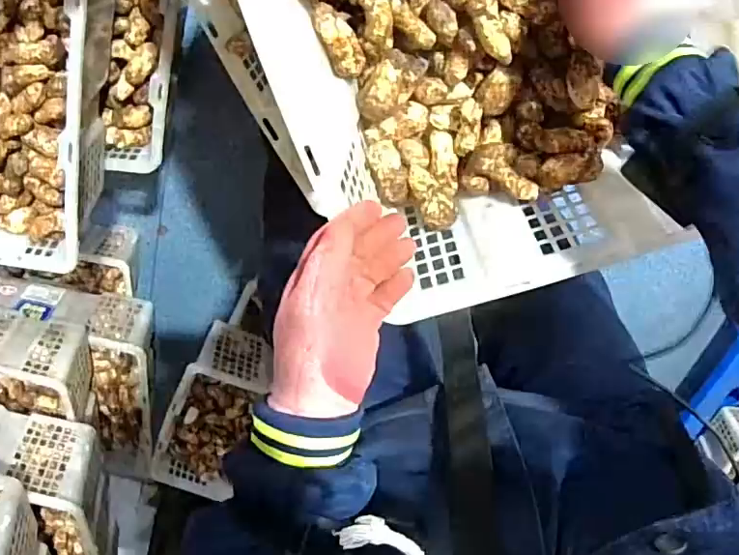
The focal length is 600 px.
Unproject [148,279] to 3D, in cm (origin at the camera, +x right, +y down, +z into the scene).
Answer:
(-46.6, 0.3, 119.2)

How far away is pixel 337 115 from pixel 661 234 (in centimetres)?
28.4

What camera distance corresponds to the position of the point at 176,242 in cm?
115.0

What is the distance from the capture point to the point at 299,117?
40.6cm

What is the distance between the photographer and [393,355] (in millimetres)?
614

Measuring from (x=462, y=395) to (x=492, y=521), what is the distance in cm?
11.7

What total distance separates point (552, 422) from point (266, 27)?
36.8 centimetres

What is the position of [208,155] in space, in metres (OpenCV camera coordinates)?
(-0.306, -0.226, 1.073)

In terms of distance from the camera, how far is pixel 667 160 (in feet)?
1.135

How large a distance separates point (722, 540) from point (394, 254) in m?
0.279

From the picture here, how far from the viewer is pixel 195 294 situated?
47.72 inches

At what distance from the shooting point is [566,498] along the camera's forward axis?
1.242 ft

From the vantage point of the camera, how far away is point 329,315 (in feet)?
1.200

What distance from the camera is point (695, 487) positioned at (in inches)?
14.34

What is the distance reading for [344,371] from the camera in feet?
1.243

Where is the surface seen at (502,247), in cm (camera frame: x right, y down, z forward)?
(11.2, -2.5, 49.4)
